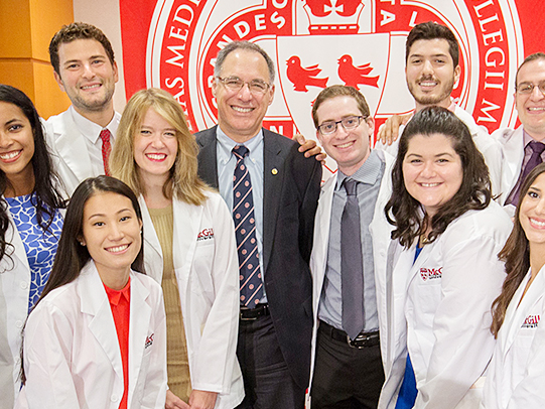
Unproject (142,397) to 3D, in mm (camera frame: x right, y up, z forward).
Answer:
(-523, -783, 2483)

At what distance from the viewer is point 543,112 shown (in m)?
3.26

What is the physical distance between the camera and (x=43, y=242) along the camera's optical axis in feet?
9.00

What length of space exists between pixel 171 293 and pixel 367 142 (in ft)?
3.99

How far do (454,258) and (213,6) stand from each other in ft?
11.1

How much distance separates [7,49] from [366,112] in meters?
2.71

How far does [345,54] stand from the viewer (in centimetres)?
479

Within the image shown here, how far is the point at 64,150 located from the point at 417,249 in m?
2.02

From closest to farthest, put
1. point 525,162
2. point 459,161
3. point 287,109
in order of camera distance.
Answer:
1. point 459,161
2. point 525,162
3. point 287,109

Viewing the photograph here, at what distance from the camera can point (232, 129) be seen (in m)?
3.14

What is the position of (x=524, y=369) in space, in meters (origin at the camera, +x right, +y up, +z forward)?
(0.87, -0.57, 2.01)

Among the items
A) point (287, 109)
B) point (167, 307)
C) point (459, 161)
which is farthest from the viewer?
point (287, 109)

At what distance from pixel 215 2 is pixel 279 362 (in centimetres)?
304

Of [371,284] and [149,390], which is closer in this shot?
[149,390]

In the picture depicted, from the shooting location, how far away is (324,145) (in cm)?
305

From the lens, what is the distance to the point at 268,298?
3.02 m

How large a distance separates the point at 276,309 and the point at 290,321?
0.34 ft

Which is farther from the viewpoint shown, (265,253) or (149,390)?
(265,253)

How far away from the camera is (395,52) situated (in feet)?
15.5

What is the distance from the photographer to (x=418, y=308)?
96.7 inches

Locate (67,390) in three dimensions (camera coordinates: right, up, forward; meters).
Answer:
(-0.74, -0.67, 2.24)

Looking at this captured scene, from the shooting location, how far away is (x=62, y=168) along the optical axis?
11.0 feet

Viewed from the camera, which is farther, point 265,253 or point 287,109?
point 287,109
